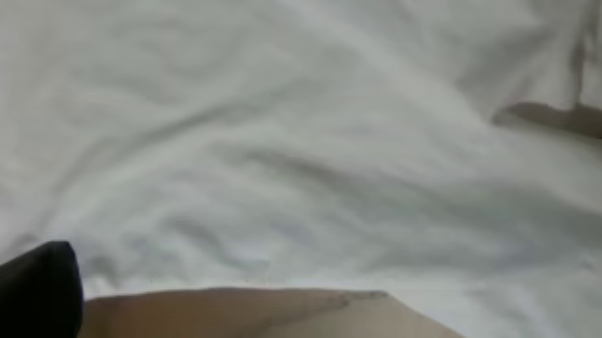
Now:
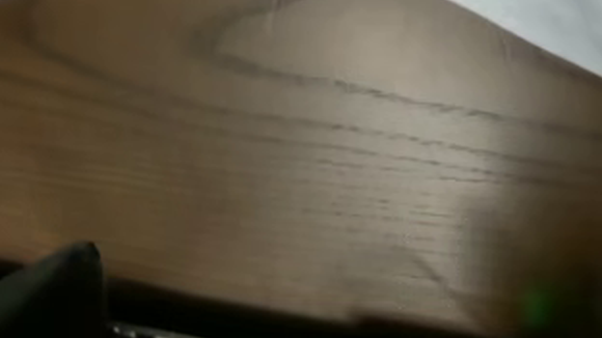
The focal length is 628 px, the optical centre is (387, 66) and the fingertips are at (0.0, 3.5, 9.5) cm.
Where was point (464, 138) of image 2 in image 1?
out of view
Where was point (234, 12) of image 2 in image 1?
[268, 322]
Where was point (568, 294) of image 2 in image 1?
out of view
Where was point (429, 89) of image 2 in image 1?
out of view
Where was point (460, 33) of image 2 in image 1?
out of view
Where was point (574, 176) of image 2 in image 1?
out of view
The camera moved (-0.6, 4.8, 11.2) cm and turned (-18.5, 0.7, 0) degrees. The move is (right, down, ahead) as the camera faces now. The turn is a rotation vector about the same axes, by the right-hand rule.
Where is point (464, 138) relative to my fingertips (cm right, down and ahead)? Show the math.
Match in image 1: out of view, so can't triangulate
Depth by eye ~ 26.7 cm
Right of the camera = (x - centre x) * depth / focal length = (464 - 387) * 26.7 / 628 = 3.3 cm
Down from the camera = (y - centre y) * depth / focal length = (138 - 66) * 26.7 / 628 = 3.1 cm
Offset = (right, down, depth) - fingertips = (3.3, 3.1, 26.7) - (0.0, 3.5, 9.5) = (3.3, -0.4, 17.2) cm
Between the fingers? no
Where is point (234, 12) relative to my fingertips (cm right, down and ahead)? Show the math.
Match in image 1: (268, 322)
Lens distortion: small
Without the rotation = (268, 322) rotated by (18.5, -0.7, 0) degrees = (269, 107)
Disparity in y = 107 - 12 = 95 px
Pixels from centre = 107 - 66 = 41 px
Depth = (focal length * move down - pixels from centre * move ahead) / disparity = (628 * 4.8 - 41 * 11.2) / 95 = (3014.4 - 459.2) / 95 = 2555.2 / 95 = 26.9 cm
Right of the camera = (x - centre x) * depth / focal length = (234 - 387) * 26.9 / 628 = -6.6 cm
Down from the camera = (y - centre y) * depth / focal length = (12 - 66) * 26.9 / 628 = -2.3 cm
Offset = (right, down, depth) - fingertips = (-6.6, -2.3, 26.9) - (0.0, 3.5, 9.5) = (-6.6, -5.8, 17.4) cm
Between the fingers? no
